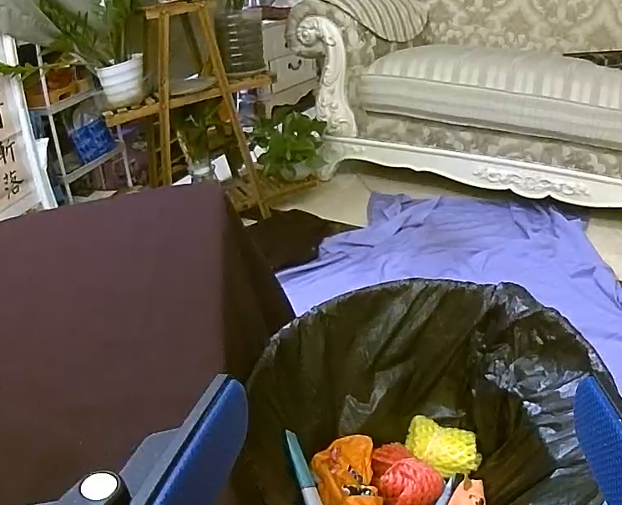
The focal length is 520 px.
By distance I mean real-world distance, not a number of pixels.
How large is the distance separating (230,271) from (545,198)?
151.6 centimetres

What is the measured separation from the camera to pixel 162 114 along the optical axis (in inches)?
57.38

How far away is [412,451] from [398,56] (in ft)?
4.974

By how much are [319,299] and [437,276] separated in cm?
32.8

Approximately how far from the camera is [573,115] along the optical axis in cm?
135.7

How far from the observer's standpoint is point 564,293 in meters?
1.223

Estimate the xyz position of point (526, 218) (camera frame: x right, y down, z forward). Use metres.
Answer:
(0.697, -0.113, 1.571)

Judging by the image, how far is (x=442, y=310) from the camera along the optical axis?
1.452ft

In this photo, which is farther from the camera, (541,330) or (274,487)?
(541,330)

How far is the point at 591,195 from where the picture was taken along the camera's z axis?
1458mm

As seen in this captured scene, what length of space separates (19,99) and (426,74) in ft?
4.130

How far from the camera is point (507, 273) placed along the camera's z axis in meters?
1.338

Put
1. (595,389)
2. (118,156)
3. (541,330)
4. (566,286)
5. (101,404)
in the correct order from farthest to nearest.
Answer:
(118,156) → (566,286) → (541,330) → (101,404) → (595,389)

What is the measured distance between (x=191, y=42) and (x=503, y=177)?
110.7 centimetres

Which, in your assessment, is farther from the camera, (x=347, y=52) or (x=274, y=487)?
(x=347, y=52)

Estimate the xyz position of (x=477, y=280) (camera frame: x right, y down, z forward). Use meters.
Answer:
(0.446, 0.077, 1.336)

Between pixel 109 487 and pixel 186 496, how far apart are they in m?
0.015

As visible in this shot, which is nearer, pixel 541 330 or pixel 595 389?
pixel 595 389

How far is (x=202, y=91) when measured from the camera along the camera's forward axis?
4.911 feet

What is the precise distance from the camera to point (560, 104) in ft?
4.494

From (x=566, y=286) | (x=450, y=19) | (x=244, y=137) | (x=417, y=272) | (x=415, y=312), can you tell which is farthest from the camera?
(x=450, y=19)

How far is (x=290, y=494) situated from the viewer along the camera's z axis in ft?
1.072

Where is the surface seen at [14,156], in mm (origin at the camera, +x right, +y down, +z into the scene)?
(-836, -255, 1242)
